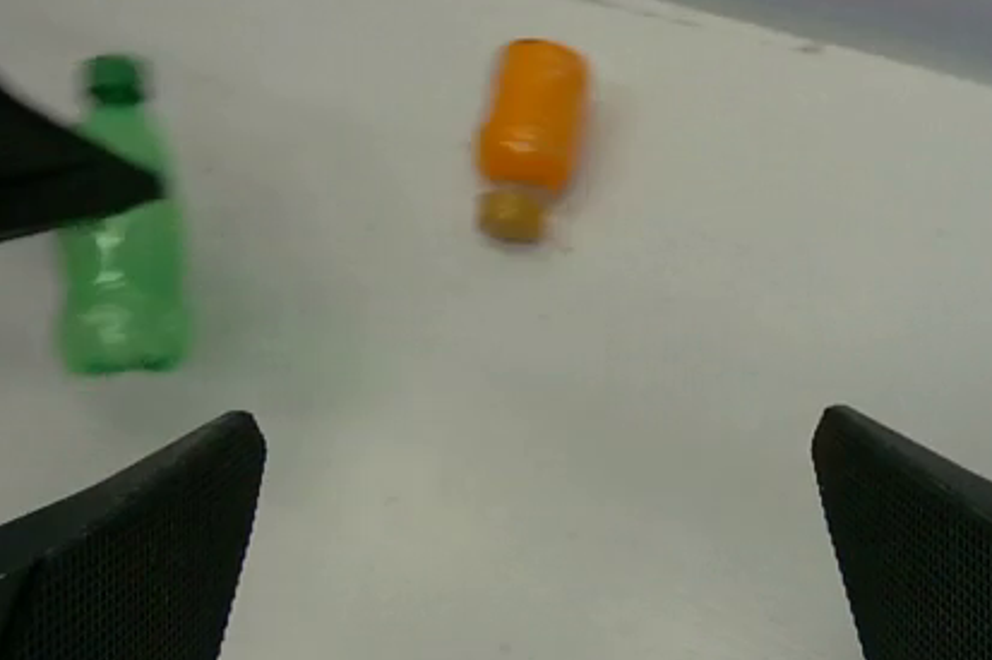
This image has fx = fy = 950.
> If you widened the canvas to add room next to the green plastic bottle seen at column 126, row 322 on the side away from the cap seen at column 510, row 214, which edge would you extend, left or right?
left
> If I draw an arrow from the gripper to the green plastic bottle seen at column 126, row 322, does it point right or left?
left
